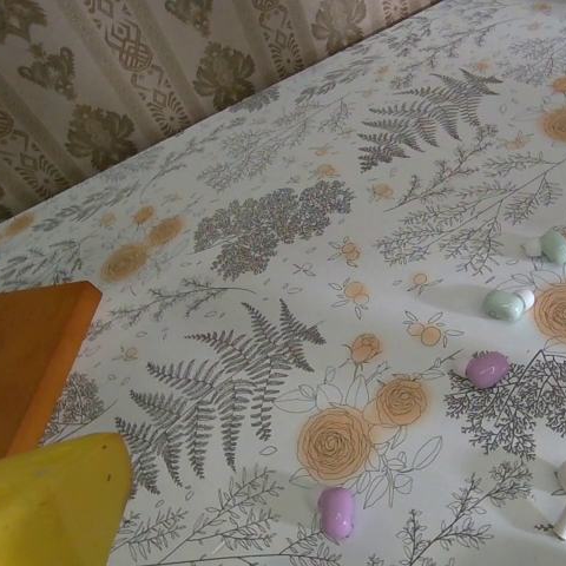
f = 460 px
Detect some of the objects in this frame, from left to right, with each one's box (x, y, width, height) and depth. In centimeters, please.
1. purple earbud: [318, 487, 37, 52]; 20.9 cm
2. purple earbud: [454, 351, 55, 38]; 23.2 cm
3. mint green earbud: [483, 289, 51, 33]; 25.4 cm

